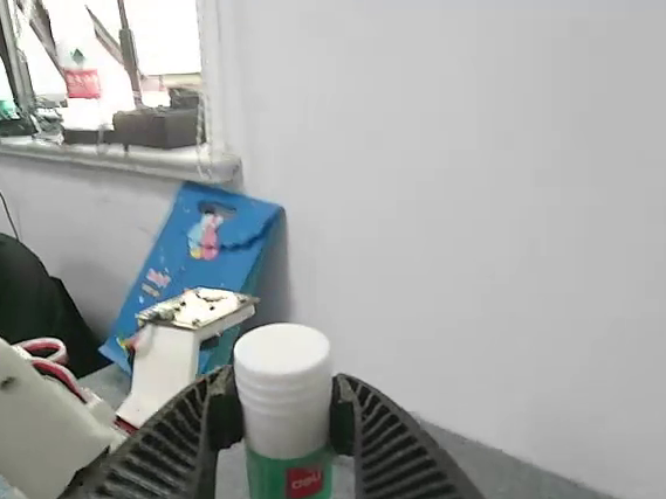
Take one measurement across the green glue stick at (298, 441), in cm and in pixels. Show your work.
Real size ≈ 1.9 cm
Endpoints: (245, 441), (329, 441)
Size in the image = 329 - 245 = 84 px
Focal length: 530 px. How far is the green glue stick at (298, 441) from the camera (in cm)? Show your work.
Depth = focal length · real size / size in the image = 530 · 1.9 / 84 = 12.0 cm
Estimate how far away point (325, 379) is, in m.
0.115
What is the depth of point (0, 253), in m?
0.896
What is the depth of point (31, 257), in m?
0.920
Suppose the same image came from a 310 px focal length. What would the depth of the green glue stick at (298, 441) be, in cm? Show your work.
Depth = focal length · real size / size in the image = 310 · 1.9 / 84 = 7.0 cm
